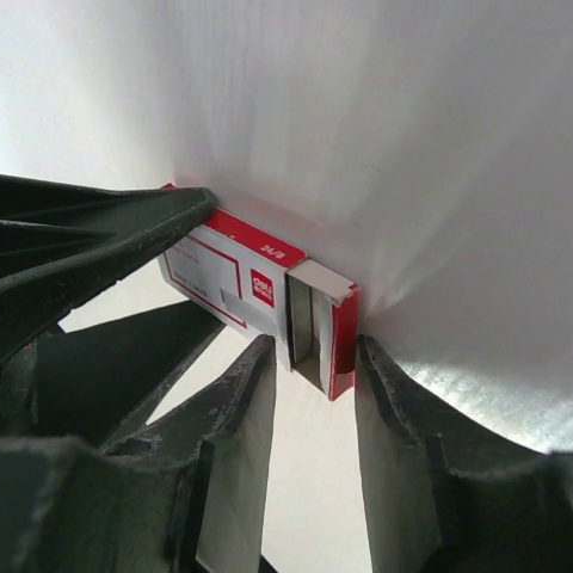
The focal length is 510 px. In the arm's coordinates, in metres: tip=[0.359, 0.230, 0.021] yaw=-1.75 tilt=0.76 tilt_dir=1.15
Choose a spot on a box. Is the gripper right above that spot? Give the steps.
Box: at (275, 295)
Spot straight below the gripper: (314, 344)
Gap right in the image ~ -0.013 m
Gap up in the image ~ 0.014 m
Image right, in the arm's axes = (cos(yaw), sin(yaw)) = (cos(-1.75), sin(-1.75)) = (-0.178, -0.984)
Image up, in the arm's axes = (-sin(yaw), cos(yaw)) = (0.984, -0.178)
Move = gap right * image right + gap up * image up = -0.013 * (-0.178, -0.984) + 0.014 * (0.984, -0.178) = (0.016, 0.010) m
New position = tip + move = (0.359, 0.230) + (0.016, 0.010) = (0.375, 0.240) m
Length of the move = sqrt(0.016**2 + 0.010**2) = 0.019 m
Lined up (within 0.02 m)? 0.019 < 0.02, so yes
